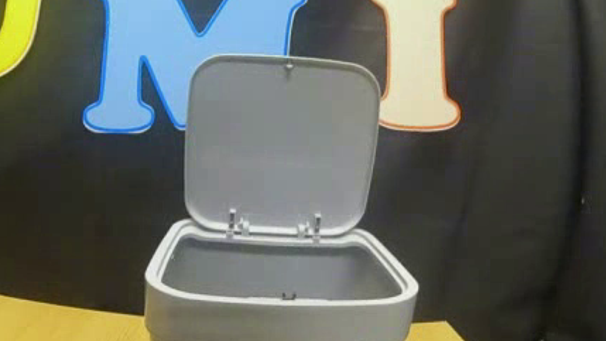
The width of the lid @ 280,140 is 7.8 inches.
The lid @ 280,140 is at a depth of 17.9 inches.
